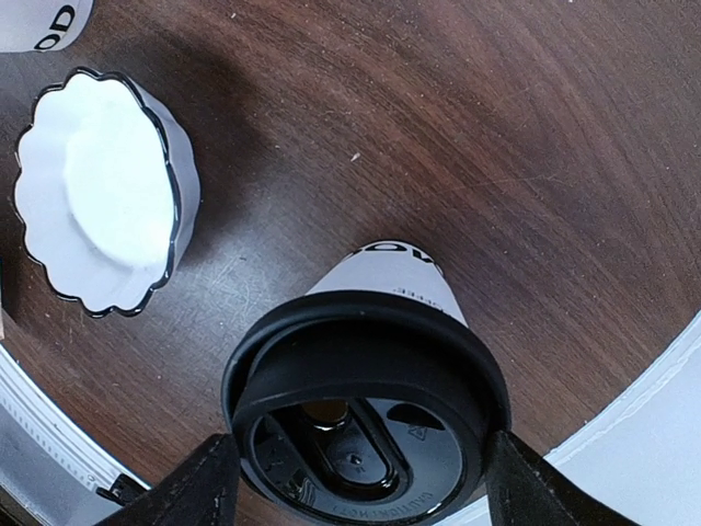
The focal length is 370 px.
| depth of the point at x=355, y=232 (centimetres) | 19.8 |
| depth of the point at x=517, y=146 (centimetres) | 17.5 |
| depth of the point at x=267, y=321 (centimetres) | 9.5 |
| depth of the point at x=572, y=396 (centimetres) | 21.8 |
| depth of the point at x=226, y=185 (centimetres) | 19.7 |
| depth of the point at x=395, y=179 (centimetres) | 18.7 |
